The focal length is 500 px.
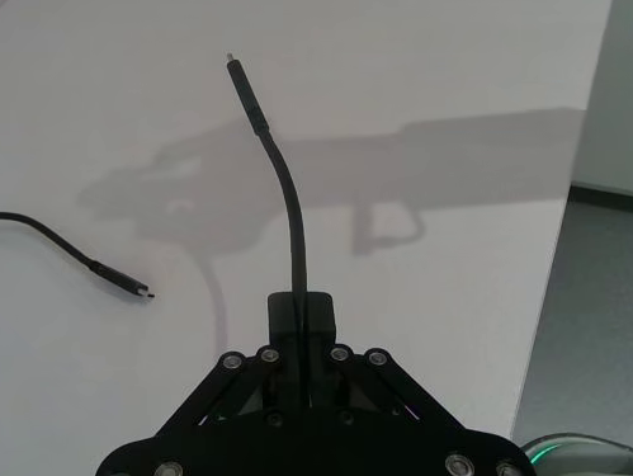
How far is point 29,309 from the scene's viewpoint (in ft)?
0.828

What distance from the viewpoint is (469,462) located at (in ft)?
0.339

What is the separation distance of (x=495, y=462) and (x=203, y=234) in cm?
21.5

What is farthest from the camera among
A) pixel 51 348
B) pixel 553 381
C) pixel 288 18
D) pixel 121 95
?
pixel 553 381

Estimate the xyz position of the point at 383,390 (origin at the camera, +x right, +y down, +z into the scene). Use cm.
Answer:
(1.9, 4.3, 14.1)

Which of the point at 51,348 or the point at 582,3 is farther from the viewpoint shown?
the point at 582,3

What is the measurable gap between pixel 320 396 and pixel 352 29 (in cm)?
36.3

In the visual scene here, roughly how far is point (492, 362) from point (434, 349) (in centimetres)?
2.8

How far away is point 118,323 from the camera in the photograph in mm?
249

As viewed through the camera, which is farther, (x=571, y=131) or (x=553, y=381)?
(x=553, y=381)

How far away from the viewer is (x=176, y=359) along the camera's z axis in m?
0.239

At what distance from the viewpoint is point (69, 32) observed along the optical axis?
0.422m

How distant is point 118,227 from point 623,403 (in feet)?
4.029

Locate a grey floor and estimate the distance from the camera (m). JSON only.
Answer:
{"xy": [626, 354], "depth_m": 1.216}

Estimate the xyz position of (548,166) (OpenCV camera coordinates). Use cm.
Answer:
(14.9, -4.6, 33.3)

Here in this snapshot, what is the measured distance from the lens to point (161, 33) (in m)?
0.418

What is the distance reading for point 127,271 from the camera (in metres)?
0.268

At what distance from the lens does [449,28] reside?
436 millimetres
